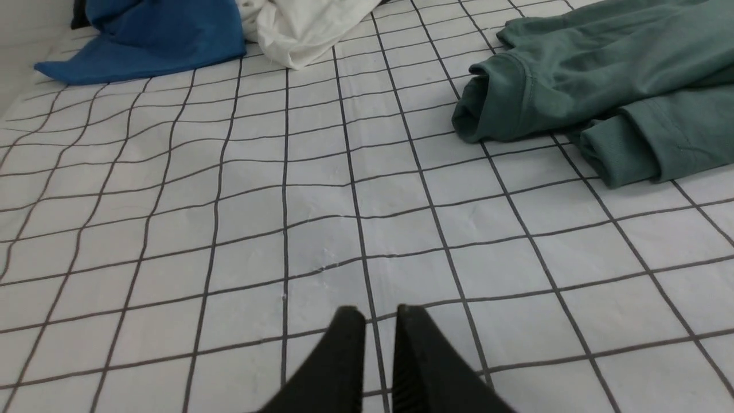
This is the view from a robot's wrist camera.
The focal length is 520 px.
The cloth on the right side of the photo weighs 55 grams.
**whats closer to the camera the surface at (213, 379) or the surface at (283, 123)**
the surface at (213, 379)

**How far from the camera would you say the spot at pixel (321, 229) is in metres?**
roughly 0.322m

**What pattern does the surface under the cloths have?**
It has a grid pattern of dark lines on a white background.

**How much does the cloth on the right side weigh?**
It weighs 55 grams.

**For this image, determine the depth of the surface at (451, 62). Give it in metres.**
roughly 0.467m

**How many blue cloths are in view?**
There is one blue cloth in view.

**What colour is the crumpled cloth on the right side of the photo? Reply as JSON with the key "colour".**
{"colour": "dark green"}

